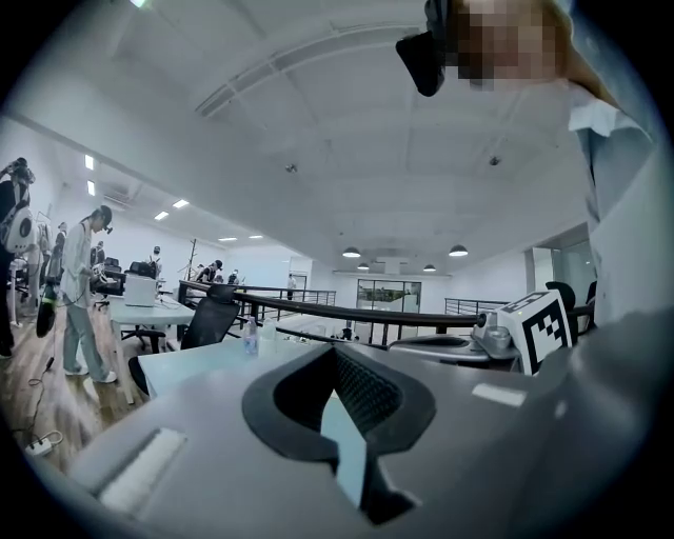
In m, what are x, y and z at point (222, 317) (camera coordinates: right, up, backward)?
(-0.872, -0.408, -1.084)

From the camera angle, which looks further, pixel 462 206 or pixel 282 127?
pixel 462 206

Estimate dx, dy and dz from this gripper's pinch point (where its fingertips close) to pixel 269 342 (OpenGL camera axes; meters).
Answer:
(-0.285, -0.283, -0.520)

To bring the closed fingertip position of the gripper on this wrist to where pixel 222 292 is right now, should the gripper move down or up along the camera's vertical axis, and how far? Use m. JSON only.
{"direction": "down", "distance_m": 0.170}

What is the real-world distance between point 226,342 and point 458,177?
4687 mm

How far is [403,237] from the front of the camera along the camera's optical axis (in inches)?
231.48

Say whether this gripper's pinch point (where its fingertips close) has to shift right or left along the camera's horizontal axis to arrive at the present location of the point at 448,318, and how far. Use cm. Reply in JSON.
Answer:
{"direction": "right", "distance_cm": 69.0}

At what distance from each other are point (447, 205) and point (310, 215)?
13.461 ft

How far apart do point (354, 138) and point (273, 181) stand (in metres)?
1.941

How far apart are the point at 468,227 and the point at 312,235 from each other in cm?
547.4

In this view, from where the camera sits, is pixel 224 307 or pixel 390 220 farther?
pixel 390 220

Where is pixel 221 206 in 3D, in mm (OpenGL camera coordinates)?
(-1836, 993, -2229)

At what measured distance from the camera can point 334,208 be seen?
4.762 metres

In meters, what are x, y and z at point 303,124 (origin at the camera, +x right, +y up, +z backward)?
(-0.476, 2.392, -2.114)

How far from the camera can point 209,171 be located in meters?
1.855

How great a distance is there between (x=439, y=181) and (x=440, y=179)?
7.1cm

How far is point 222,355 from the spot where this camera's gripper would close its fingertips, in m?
0.852

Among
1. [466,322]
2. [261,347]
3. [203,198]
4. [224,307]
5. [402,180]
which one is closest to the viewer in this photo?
[261,347]

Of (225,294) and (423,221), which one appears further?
(423,221)

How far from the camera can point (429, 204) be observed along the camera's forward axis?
387.1cm

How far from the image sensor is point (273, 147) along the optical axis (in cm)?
258.1

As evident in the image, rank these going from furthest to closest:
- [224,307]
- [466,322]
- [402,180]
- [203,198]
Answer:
[402,180] > [203,198] > [224,307] > [466,322]

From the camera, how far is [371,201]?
419.3 cm

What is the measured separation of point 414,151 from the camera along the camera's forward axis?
243.2cm

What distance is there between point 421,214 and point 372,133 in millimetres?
3042

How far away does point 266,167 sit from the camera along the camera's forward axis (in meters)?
2.925

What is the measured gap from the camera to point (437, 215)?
4220 millimetres
